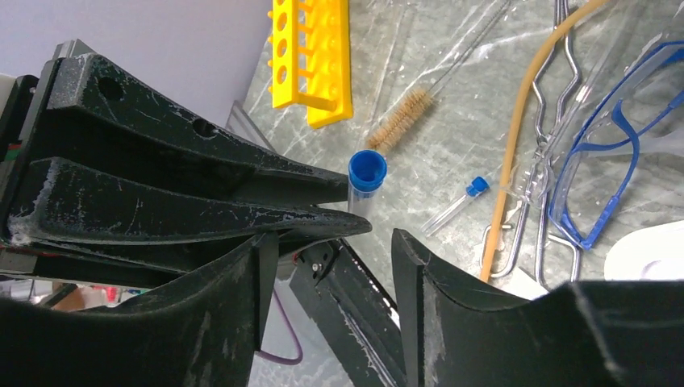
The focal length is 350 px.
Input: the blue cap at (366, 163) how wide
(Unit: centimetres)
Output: 1.4 cm
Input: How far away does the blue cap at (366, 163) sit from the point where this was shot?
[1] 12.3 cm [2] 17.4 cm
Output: [1] 12.3 cm
